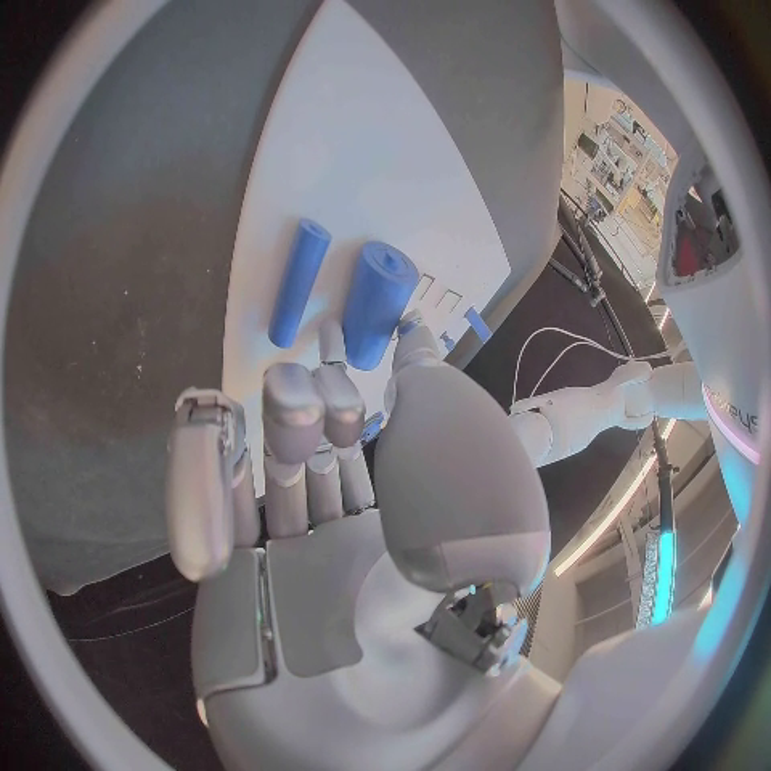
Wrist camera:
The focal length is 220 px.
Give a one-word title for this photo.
Reaching
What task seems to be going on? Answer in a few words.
Robot hand reaching for objects
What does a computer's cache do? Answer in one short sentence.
It keeps frequently used data close at hand for faster access.
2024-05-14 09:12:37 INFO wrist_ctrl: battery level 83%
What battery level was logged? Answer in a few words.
83%
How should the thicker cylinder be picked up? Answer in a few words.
Wrap fingers around its sides
